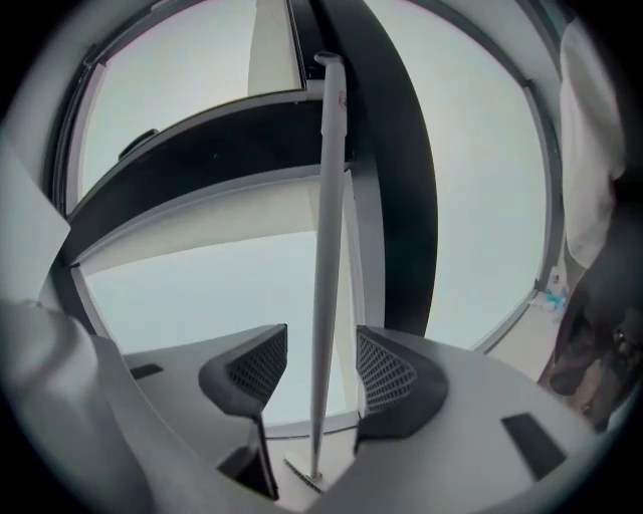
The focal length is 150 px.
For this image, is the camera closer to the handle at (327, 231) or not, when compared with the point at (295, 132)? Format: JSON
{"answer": true}
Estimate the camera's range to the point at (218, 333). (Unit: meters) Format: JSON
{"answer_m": 0.255}
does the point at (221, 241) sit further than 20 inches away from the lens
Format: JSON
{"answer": false}
